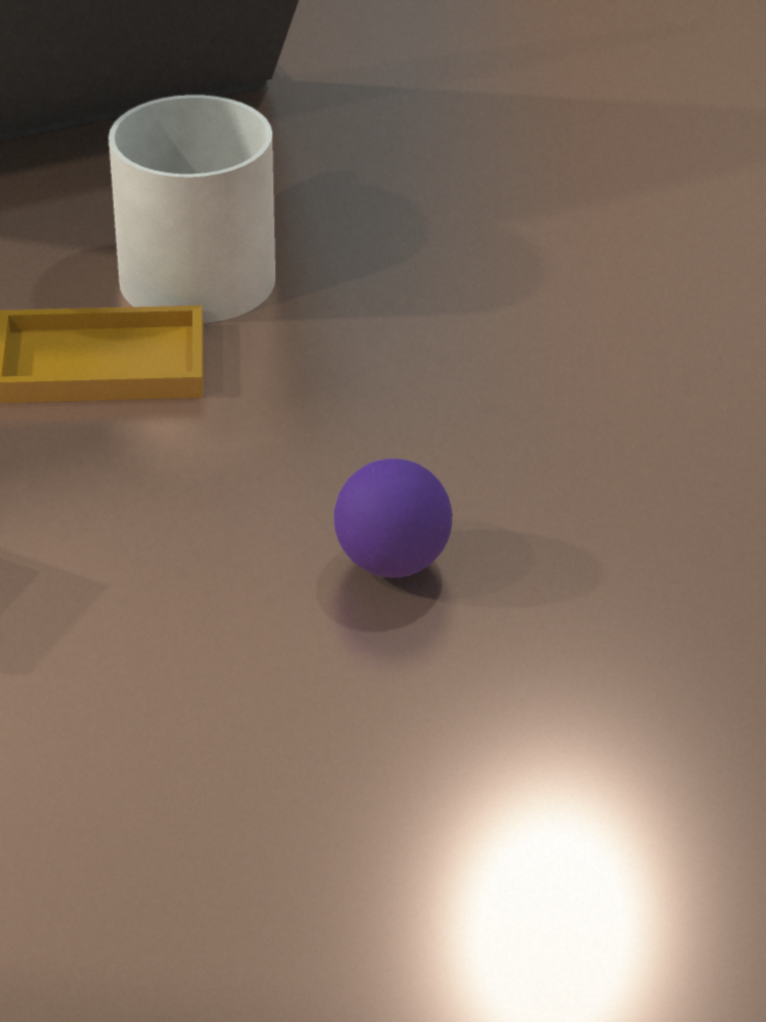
- From this vantage point, how far off is the mug located at (193,215)?
A: 4.1ft
B: 1.9ft
- A
- The tray located at (101,353) is how far from the camera?
A: 4.1ft
B: 9.0ft
- A
- Would you say the ball located at (393,518) is behind point (617,276), depth-wise, from the camera's view?
A: Yes
B: No
- B
- So how far away from us is point (199,309) in this picture?
A: 1.2ft
B: 0.6ft
C: 4.2ft
D: 2.2ft
- C
- From where the camera stands, is point (629,350) or point (180,91) closer?
A: point (180,91)
B: point (629,350)
- B
- nearer the camera? point (518,799) or point (126,6)
A: point (126,6)
B: point (518,799)
- B
